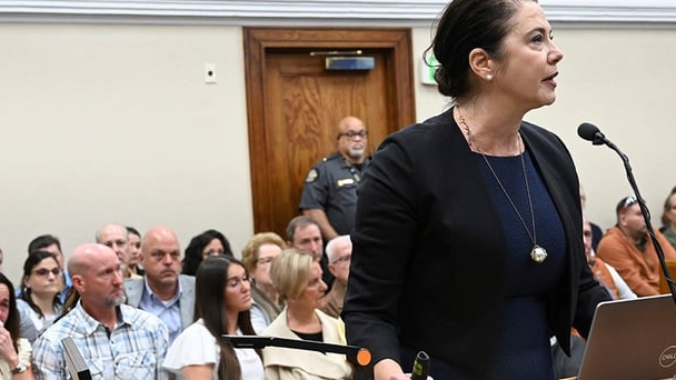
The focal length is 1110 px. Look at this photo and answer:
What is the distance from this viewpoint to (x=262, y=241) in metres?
5.44

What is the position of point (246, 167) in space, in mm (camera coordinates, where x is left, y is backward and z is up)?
(562, -6841, 140)

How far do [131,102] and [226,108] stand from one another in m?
0.58

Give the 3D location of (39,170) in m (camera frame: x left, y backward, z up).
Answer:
(1.67, -6.27, 0.11)

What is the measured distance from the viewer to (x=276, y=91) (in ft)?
23.2

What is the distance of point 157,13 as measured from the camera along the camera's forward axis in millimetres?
6568

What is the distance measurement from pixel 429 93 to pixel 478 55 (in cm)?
547

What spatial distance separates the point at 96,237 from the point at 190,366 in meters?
2.56

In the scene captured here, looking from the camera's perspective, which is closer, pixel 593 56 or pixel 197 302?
pixel 197 302

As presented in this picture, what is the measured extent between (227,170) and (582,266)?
191 inches

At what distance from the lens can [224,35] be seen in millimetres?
6792

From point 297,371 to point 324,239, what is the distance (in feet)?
9.00

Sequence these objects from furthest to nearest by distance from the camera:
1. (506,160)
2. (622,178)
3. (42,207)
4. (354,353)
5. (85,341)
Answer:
(622,178)
(42,207)
(85,341)
(506,160)
(354,353)

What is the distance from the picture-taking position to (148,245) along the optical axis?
16.3ft

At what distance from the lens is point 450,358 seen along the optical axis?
1894 mm

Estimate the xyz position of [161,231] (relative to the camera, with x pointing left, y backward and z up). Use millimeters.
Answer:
(774, -4908, -184)

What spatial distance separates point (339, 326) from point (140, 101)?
9.16 feet

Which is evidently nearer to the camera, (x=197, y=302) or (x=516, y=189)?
(x=516, y=189)

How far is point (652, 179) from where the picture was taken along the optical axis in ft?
26.3

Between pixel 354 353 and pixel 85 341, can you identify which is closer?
pixel 354 353

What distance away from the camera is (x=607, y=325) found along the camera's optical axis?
5.28ft

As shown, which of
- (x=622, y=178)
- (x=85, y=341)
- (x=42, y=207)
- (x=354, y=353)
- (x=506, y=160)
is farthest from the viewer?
(x=622, y=178)

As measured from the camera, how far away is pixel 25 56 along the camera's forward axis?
20.7ft
